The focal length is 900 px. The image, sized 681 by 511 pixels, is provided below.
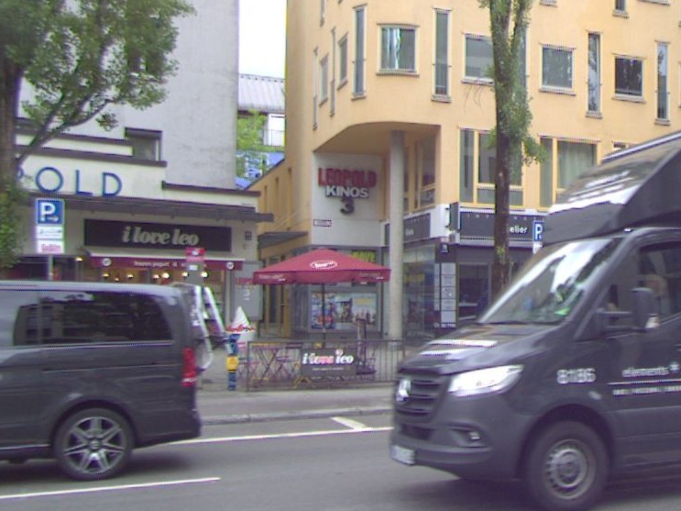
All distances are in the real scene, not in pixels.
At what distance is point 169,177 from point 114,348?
69.4 ft

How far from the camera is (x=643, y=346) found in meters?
6.91

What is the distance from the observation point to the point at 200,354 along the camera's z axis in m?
9.64

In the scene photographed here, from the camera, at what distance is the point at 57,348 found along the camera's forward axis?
9.21m

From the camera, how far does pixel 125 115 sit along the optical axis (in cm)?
2962

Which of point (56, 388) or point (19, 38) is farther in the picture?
point (19, 38)

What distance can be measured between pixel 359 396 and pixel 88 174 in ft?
45.0

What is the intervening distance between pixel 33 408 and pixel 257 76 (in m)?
64.2

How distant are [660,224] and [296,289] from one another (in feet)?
81.6

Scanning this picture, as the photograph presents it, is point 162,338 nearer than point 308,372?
Yes

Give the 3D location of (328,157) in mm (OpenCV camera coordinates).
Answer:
(-277, -3127, 30759)

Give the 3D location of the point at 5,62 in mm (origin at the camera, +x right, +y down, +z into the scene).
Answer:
(-5511, -3124, 16832)

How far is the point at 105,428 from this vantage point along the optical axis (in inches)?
366

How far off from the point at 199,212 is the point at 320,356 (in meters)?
11.2

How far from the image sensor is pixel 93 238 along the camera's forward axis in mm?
26386

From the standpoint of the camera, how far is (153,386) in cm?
944

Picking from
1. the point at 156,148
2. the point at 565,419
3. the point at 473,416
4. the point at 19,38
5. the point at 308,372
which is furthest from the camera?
the point at 156,148

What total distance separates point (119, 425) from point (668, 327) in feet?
18.0

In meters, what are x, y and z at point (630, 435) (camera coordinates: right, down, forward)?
(2.29, 1.38, 6.88)

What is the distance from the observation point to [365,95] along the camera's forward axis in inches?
993

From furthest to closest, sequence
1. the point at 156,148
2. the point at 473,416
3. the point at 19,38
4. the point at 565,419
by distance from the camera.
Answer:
the point at 156,148
the point at 19,38
the point at 473,416
the point at 565,419

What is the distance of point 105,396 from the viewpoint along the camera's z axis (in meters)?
9.44

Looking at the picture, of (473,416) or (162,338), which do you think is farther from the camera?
(162,338)
